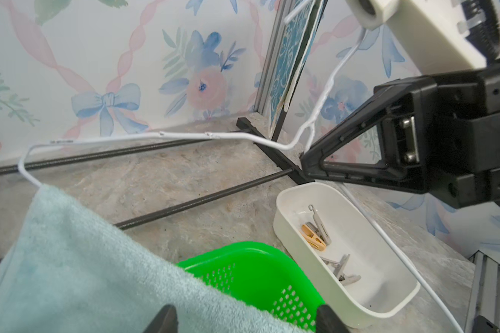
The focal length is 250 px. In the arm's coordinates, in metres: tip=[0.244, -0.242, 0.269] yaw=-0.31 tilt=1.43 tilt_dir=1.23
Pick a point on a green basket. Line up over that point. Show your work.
Green basket: at (250, 271)
Where the gripper would land: below the image
Gap right in the image ≈ 0.042 m
Gap up in the image ≈ 0.150 m
Image right, in the arm's axes = (cos(yaw), sin(yaw)) = (cos(-0.31), sin(-0.31)) = (0.952, -0.305)
Image up, in the arm's axes = (-sin(yaw), cos(yaw)) = (0.305, 0.952)
Move = gap right · image right + gap up · image up = 0.042 · (0.952, -0.305) + 0.150 · (0.305, 0.952) = (0.086, 0.130) m
New position = tip + move = (0.244, -0.242) + (0.086, 0.130) = (0.330, -0.112) m
Length of the move = √(0.086² + 0.130²) = 0.156 m
Already lined up (within 0.02 m)? 0.156 ≥ 0.02, so no
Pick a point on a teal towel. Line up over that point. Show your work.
Teal towel: at (69, 300)
Where the gripper would land: below the image
Gap right in the image ≈ -0.109 m
Gap up in the image ≈ 0.050 m
Image right, in the arm's axes = (cos(yaw), sin(yaw)) = (cos(-0.31), sin(-0.31)) = (0.952, -0.305)
Image up, in the arm's axes = (-sin(yaw), cos(yaw)) = (0.305, 0.952)
Move = gap right · image right + gap up · image up = -0.109 · (0.952, -0.305) + 0.050 · (0.305, 0.952) = (-0.089, 0.081) m
New position = tip + move = (0.244, -0.242) + (-0.089, 0.081) = (0.155, -0.161) m
Length of the move = √((-0.089)² + 0.081²) = 0.120 m
Already lined up (within 0.02 m)? 0.120 ≥ 0.02, so no
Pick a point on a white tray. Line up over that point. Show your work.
White tray: at (371, 299)
Where the gripper would land: below the image
Gap right in the image ≈ 0.265 m
Gap up in the image ≈ 0.182 m
Image right, in the arm's axes = (cos(yaw), sin(yaw)) = (cos(-0.31), sin(-0.31)) = (0.952, -0.305)
Image up, in the arm's axes = (-sin(yaw), cos(yaw)) = (0.305, 0.952)
Move = gap right · image right + gap up · image up = 0.265 · (0.952, -0.305) + 0.182 · (0.305, 0.952) = (0.308, 0.092) m
New position = tip + move = (0.244, -0.242) + (0.308, 0.092) = (0.552, -0.150) m
Length of the move = √(0.308² + 0.092²) = 0.321 m
Already lined up (within 0.02 m)? 0.321 ≥ 0.02, so no
